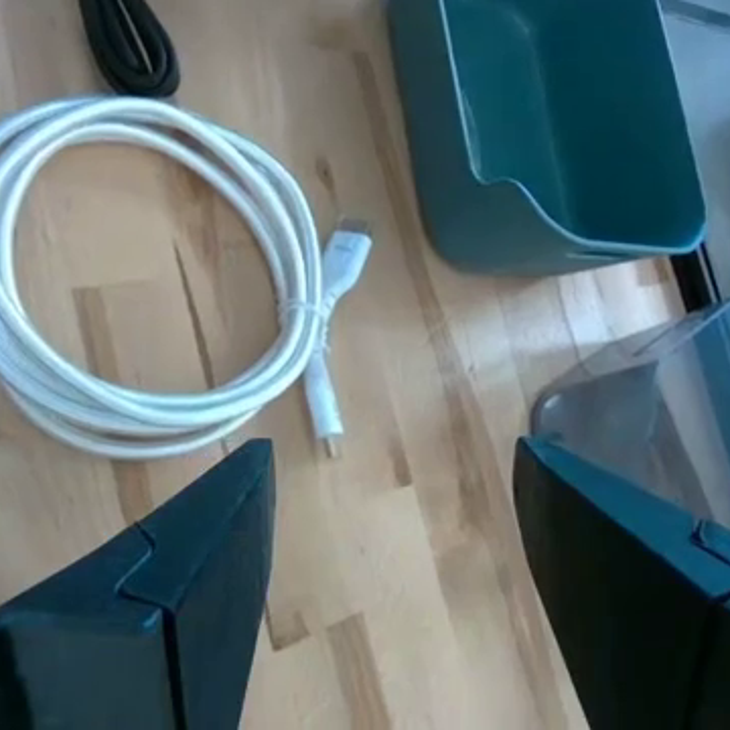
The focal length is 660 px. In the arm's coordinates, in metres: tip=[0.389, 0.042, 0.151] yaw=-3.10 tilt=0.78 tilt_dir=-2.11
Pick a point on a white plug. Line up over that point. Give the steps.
White plug: pixel (347, 244)
Where the gripper would land: (167, 512)
Offset right in the picture ≈ 0.068 m
Offset up in the picture ≈ 0.119 m
Picture right, in the arm's axes = (cos(yaw), sin(yaw)) = (cos(-3.10), sin(-3.10)) = (-0.999, -0.042)
Picture up, in the arm's axes = (-sin(yaw), cos(yaw)) = (0.042, -0.999)
Move = offset right * picture right + offset up * picture up = 0.068 * (-0.999, -0.042) + 0.119 * (0.042, -0.999) = (-0.063, -0.122) m
New position = tip + move = (0.389, 0.042) + (-0.063, -0.122) = (0.326, -0.080) m
Length of the move = sqrt((-0.063)^2 + (-0.122)^2) = 0.137 m
Lined up to begin with (within 0.02 m)? 0.137 >= 0.02, so no
